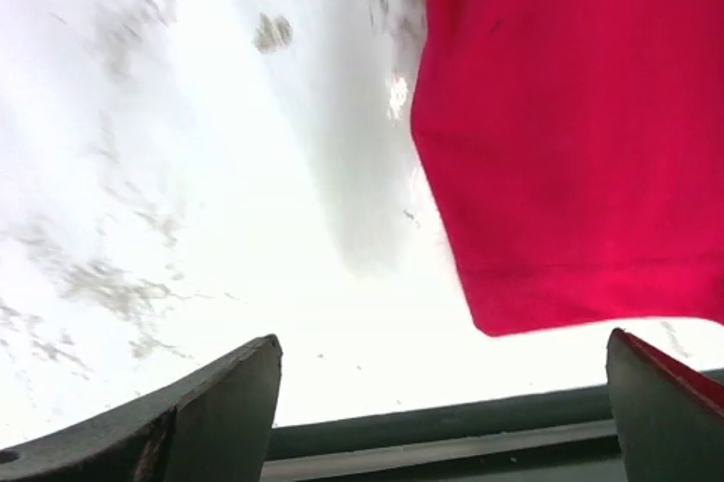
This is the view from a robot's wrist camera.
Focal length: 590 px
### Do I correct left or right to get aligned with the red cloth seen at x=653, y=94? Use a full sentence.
Compared with the jaws, the red cloth seen at x=653, y=94 is off to the right.

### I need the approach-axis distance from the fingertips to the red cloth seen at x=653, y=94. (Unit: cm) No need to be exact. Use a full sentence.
In the pointing direction, the distance still to close between the jaws and the red cloth seen at x=653, y=94 is 4 cm.

